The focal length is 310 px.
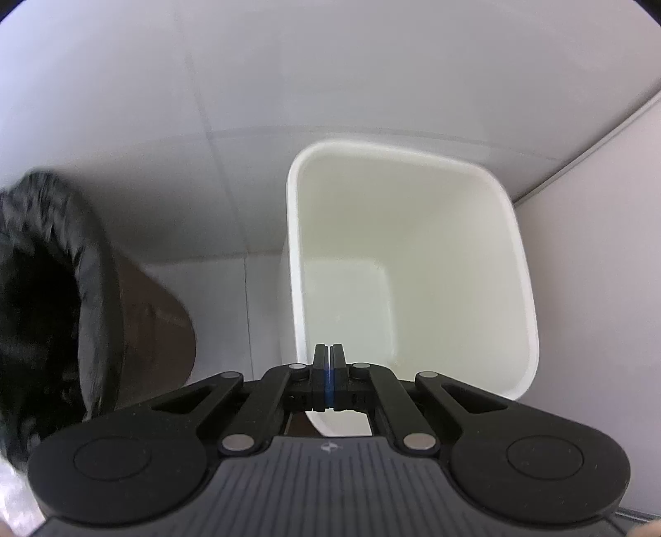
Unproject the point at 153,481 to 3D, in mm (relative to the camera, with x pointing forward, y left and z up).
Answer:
(40, 32, -38)

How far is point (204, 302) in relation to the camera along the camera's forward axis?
48.2 centimetres

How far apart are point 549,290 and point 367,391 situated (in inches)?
17.55

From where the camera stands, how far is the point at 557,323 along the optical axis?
360 mm

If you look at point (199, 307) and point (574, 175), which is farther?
point (199, 307)

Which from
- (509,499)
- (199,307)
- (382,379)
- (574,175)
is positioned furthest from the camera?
(199,307)

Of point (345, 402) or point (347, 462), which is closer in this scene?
point (347, 462)

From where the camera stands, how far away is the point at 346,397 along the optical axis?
95 millimetres

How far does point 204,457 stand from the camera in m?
0.050

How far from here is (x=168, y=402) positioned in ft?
0.240

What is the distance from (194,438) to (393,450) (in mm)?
44

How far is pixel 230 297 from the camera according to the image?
490mm

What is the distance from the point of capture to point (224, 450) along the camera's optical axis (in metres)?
0.054

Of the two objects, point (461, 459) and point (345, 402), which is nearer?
point (461, 459)

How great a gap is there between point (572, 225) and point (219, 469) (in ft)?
1.585

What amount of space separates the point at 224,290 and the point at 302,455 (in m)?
0.468

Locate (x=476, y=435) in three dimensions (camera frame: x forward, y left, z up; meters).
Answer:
(0.055, -0.034, -0.036)

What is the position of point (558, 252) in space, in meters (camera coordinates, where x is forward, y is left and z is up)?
(0.357, -0.357, 0.035)

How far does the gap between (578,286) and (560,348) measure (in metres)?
0.103

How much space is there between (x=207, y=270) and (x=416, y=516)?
51.1cm

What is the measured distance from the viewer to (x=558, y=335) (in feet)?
1.172

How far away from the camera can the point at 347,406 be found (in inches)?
3.78

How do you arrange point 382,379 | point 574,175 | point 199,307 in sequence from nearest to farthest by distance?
point 382,379 → point 574,175 → point 199,307
